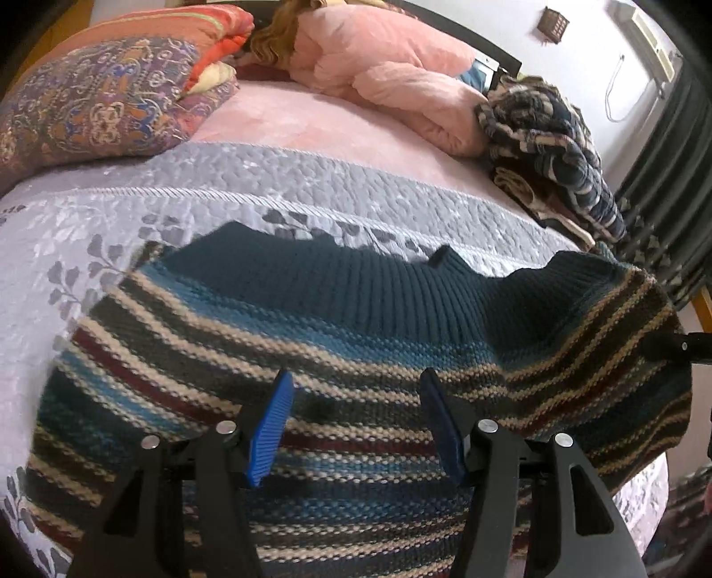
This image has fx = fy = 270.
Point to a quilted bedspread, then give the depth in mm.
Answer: (312, 187), 309 millimeters
